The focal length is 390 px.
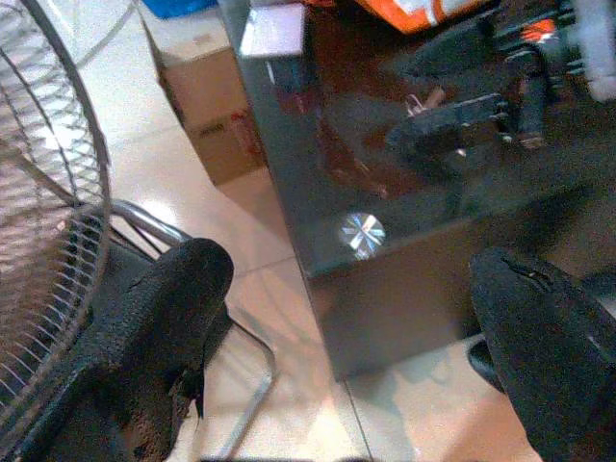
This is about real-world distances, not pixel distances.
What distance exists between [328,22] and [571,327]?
0.400 m

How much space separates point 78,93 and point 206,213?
0.739 meters

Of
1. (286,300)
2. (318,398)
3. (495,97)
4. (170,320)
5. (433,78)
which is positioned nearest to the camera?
(170,320)

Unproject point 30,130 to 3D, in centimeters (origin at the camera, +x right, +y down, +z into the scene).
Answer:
(-17.9, -6.8, 24.5)

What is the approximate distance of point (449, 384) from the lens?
2.324ft

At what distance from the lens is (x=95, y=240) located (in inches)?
12.16

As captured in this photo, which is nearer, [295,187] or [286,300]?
[295,187]

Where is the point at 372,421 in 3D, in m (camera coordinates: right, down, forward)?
(0.112, 0.330, 0.686)

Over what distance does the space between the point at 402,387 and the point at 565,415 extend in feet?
2.306

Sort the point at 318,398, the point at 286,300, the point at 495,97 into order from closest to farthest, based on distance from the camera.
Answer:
the point at 495,97 → the point at 318,398 → the point at 286,300

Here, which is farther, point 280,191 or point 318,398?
point 318,398

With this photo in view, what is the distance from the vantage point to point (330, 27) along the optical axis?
387mm

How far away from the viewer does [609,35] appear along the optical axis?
0.189 metres

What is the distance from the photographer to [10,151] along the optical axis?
0.798ft

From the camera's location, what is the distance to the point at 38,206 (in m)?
0.273

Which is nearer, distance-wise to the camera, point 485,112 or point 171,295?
point 171,295

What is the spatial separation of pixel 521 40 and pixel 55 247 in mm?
347

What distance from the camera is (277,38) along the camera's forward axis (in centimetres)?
38.3

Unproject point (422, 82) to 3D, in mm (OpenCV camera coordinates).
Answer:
(99, -135, 337)

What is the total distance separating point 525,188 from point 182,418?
0.920ft

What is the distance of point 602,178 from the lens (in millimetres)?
274

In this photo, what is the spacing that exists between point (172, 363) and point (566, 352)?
7.1 cm

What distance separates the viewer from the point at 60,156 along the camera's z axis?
10.40 inches
